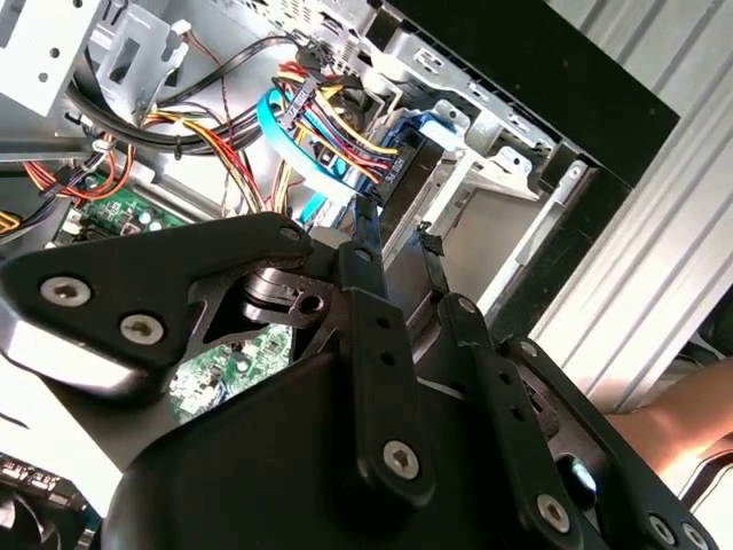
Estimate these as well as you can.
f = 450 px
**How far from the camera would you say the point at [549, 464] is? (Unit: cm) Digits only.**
7.6

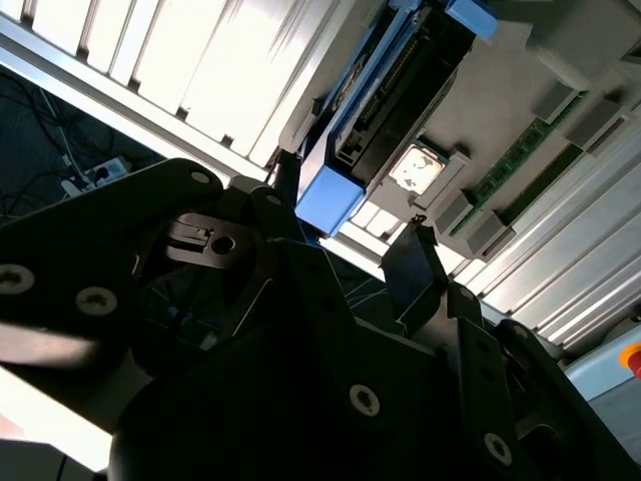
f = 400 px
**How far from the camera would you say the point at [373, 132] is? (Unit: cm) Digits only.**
15.4

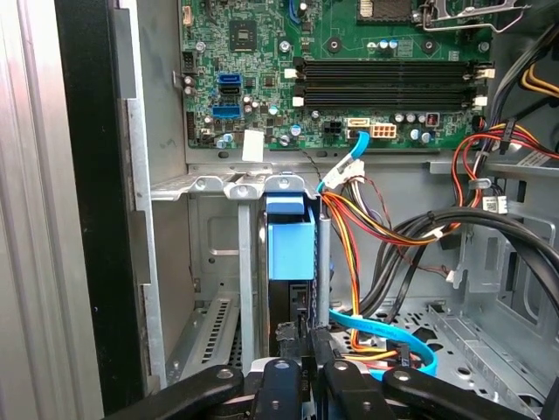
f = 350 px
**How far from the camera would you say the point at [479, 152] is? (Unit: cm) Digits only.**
27.6

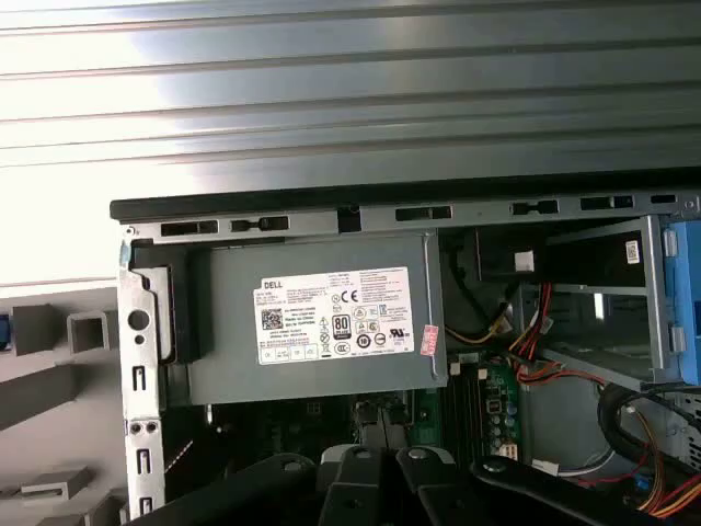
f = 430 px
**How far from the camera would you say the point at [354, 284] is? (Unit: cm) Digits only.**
21.5

